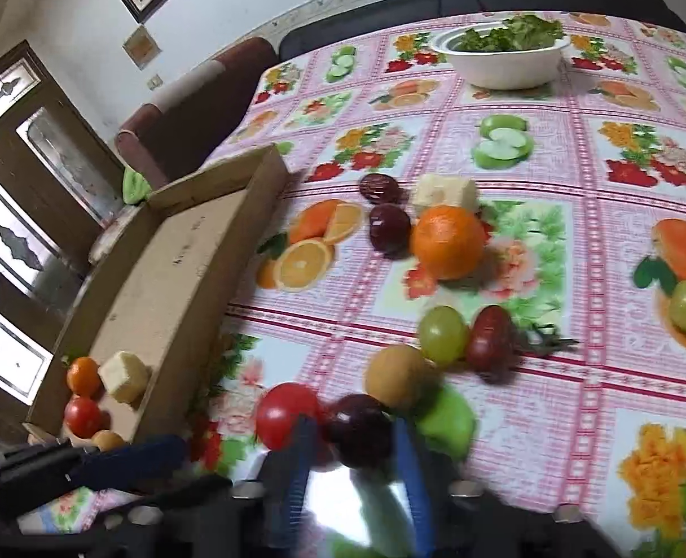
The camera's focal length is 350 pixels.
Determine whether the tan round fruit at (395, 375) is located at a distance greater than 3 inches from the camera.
yes

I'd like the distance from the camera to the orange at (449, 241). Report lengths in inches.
Roughly 6.0 inches from the viewpoint.

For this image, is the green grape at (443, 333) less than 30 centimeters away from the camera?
yes

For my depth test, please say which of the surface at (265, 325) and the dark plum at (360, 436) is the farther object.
The surface at (265, 325), it's more distant.

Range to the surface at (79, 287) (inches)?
97.4 inches.

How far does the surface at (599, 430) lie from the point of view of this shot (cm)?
It's 9.4 centimeters away.

